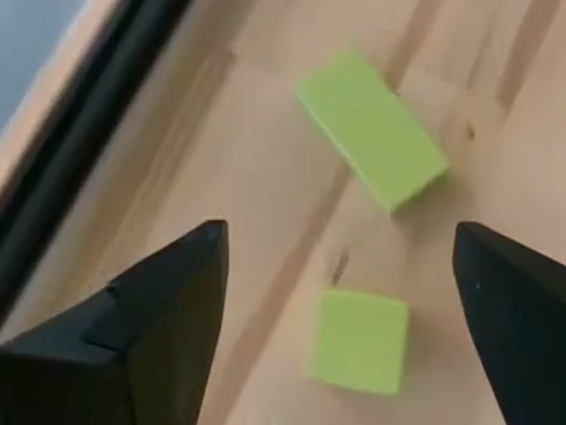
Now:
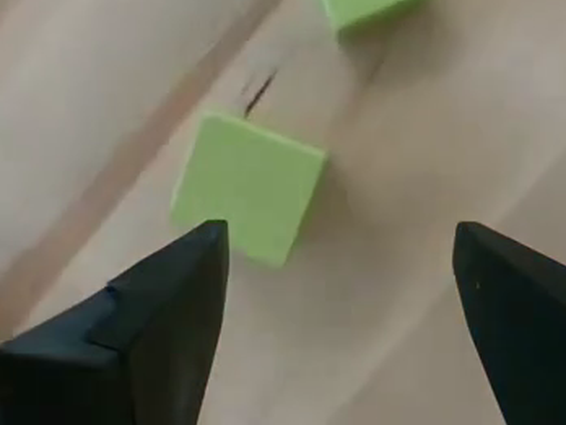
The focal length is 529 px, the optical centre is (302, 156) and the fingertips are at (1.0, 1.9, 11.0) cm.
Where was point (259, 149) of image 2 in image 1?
[362, 311]
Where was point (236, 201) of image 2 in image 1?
[353, 351]
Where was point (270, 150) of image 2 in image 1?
[368, 308]
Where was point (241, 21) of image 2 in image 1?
[317, 217]
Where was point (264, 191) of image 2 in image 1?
[372, 341]
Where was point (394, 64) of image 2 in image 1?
[432, 224]
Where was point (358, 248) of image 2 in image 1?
[447, 372]
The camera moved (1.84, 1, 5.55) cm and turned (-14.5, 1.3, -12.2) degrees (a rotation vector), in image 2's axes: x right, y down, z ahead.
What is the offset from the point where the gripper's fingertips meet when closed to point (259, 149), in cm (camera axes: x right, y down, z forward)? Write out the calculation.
Match in image 1: (362, 311)
Lens distortion: small
Without the rotation = (362, 311) rotated by (14.5, -1.3, 12.2) degrees = (329, 181)
Disparity in x = 329 − 259 = 70 px
Pixels from centre = 329 − 302 = 27 px
Depth = (focal length × move right − pixels from centre × move ahead) / disparity = (529 × 1.84 − 27 × 5.55) / 70 = (973.36 − 149.85) / 70 = 823.51 / 70 = 11.8 cm
Right of the camera = (x − centre x) × depth / focal length = (259 − 302) × 11.8 / 529 = -1.0 cm
Down from the camera = (y − centre y) × depth / focal length = (149 − 156) × 11.8 / 529 = -0.2 cm
From the fingertips = (right, down, depth) − fingertips = (-1.0, -0.2, 11.8) − (1.0, 1.9, 11.0) = (-2.0, -2.1, 0.8) cm
Between the fingers? maybe
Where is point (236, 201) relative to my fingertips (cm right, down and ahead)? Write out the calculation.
Match in image 1: (353, 351)
Lens distortion: small
Without the rotation = (353, 351) rotated by (14.5, -1.3, 12.2) degrees = (312, 215)
Disparity in x = 312 − 236 = 76 px
Pixels from centre = 312 − 302 = 10 px
Depth = (focal length × move right − pixels from centre × move ahead) / disparity = (529 × 1.84 − 10 × 5.55) / 76 = (973.36 − 55.5) / 76 = 917.86 / 76 = 12.1 cm
Right of the camera = (x − centre x) × depth / focal length = (236 − 302) × 12.1 / 529 = -1.5 cm
Down from the camera = (y − centre y) × depth / focal length = (201 − 156) × 12.1 / 529 = 1.0 cm
From the fingertips = (right, down, depth) − fingertips = (-1.5, 1.0, 12.1) − (1.0, 1.9, 11.0) = (-2.5, -0.9, 1.1) cm
Between the fingers? maybe
